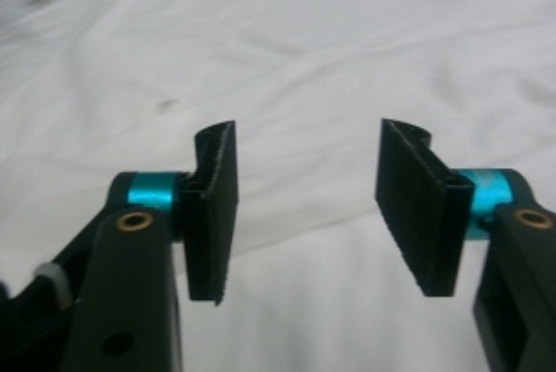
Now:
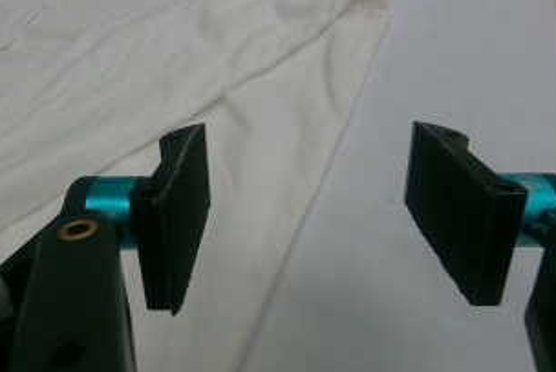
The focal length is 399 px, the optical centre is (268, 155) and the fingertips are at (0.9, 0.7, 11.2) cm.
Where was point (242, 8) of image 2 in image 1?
[480, 75]
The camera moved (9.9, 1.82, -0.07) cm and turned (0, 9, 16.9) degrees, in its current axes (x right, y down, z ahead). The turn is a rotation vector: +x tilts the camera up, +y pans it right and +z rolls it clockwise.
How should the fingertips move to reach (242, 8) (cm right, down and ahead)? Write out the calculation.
Same point in image 1: (480, 75)
Lens distortion: small
Corrected for the turn = (480, 75) rotated by (0, -9, -16.9) degrees = (377, 34)
Shift in x = 377 - 242 = 135 px
Pixels from centre = 377 - 268 = 109 px
Depth = (focal length * move right - pixels from centre * move ahead) / shift = (399 * 9.9 - 109 * (-0.07)) / 135 = (3950.1 - (-7.63)) / 135 = 3957.73 / 135 = 29.3 cm
Right of the camera = (x - centre x) * depth / focal length = (242 - 268) * 29.3 / 399 = -1.9 cm
Down from the camera = (y - centre y) * depth / focal length = (8 - 155) * 29.3 / 399 = -10.8 cm
From the fingertips = (right, down, depth) - fingertips = (-1.9, -10.8, 29.3) - (0.9, 0.7, 11.2) = (-2.8, -11.5, 18.1) cm
Between the fingers? no
